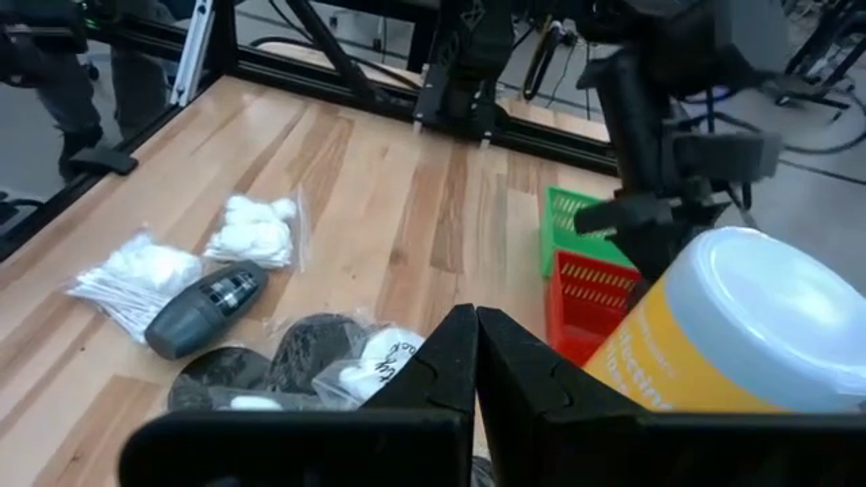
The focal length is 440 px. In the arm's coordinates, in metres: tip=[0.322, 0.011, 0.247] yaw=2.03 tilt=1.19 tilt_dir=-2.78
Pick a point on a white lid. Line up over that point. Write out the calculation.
White lid: at (767, 310)
Going straight down, the gripper lands: below the picture
Gap right in the picture ≈ 0.169 m
Gap up in the picture ≈ 0.068 m
Picture right, in the arm's axes = (cos(yaw), sin(yaw)) = (cos(2.03), sin(2.03)) = (-0.443, 0.896)
Picture up, in the arm's axes = (-sin(yaw), cos(yaw)) = (-0.896, -0.443)
Move = gap right × picture right + gap up × picture up = 0.169 × (-0.443, 0.896) + 0.068 × (-0.896, -0.443) = (-0.136, 0.121) m
Target = tip + move = (0.322, 0.011) + (-0.136, 0.121) = (0.186, 0.132) m
Distance to move = √((-0.136)² + 0.121²) = 0.182 m
Lined up already (within 0.02 m)? 0.182 ≥ 0.02, so no
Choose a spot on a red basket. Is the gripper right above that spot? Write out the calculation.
Red basket: at (593, 283)
Going straight down, the gripper lands: below the picture
Gap right in the picture ≈ 0.215 m
Gap up in the picture ≈ 0.252 m
Picture right, in the arm's axes = (cos(yaw), sin(yaw)) = (cos(2.03), sin(2.03)) = (-0.443, 0.896)
Picture up, in the arm's axes = (-sin(yaw), cos(yaw)) = (-0.896, -0.443)
Move = gap right × picture right + gap up × picture up = 0.215 × (-0.443, 0.896) + 0.252 × (-0.896, -0.443) = (-0.321, 0.081) m
Target = tip + move = (0.322, 0.011) + (-0.321, 0.081) = (0.001, 0.092) m
Distance to move = √((-0.321)² + 0.081²) = 0.331 m
Lined up (within 0.02 m)? 0.331 ≥ 0.02, so no
